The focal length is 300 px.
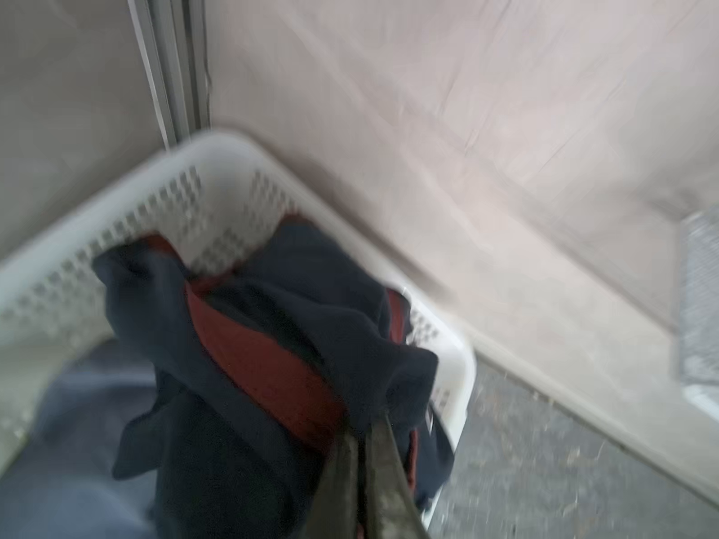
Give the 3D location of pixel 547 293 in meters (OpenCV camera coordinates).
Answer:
(0.209, 0.024, 0.333)

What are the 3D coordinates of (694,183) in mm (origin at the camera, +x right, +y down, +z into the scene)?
(210, -50, 184)

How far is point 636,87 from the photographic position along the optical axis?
159 millimetres

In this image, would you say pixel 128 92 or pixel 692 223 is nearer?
pixel 692 223

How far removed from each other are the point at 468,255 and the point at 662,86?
194 millimetres

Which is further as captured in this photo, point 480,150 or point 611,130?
point 480,150

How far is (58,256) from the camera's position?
0.226 m

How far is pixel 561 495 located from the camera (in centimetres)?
44.9

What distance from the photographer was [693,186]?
185mm

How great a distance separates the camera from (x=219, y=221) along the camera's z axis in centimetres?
35.5

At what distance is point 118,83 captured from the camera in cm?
23.4

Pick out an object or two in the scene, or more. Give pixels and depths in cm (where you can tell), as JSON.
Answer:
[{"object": "basket", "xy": [166, 195], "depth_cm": 28.3}, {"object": "navy cloth", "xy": [306, 289]}]

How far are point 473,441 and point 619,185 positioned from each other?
13.64 inches

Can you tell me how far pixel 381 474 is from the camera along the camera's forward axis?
0.215ft

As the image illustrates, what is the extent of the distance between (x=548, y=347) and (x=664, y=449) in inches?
15.31

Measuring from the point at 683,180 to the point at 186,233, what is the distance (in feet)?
1.382

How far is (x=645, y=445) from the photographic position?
1.808 feet

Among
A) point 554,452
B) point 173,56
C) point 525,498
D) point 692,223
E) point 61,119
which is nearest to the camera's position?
point 692,223
